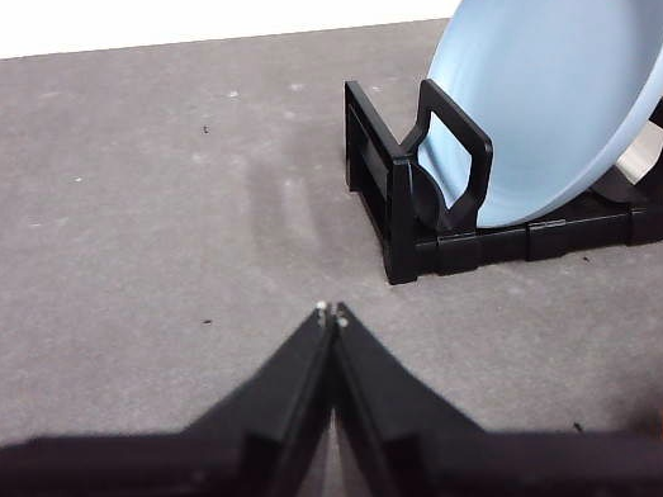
Up or down, going by the wrist camera, to point the end effector at the blue plate at <557, 53>?
Move the hand up.

How far to the side of the end effector does the blue plate at <557, 53> lie? Roughly is fine.
13 centimetres right, roughly.

In gripper-forward terms, how far away is the blue plate at <557, 53> from the tips? Roughly is fine.
Approximately 24 centimetres.

